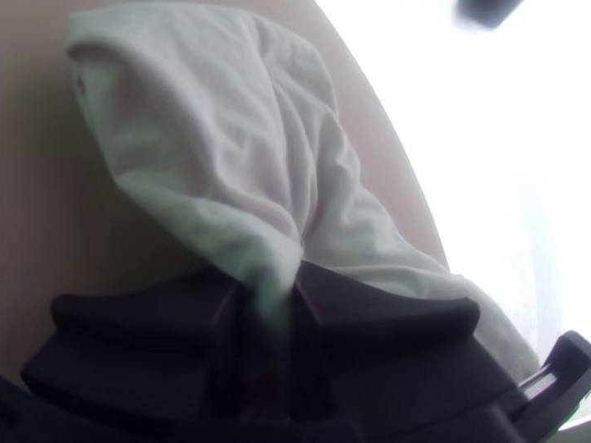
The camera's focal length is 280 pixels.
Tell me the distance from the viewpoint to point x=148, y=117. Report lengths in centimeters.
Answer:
6.5cm
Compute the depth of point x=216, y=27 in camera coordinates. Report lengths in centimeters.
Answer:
8.3cm
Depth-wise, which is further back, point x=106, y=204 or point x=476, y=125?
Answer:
point x=476, y=125
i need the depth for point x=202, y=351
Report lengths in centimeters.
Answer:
3.9cm
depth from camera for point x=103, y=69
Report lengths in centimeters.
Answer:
5.7cm
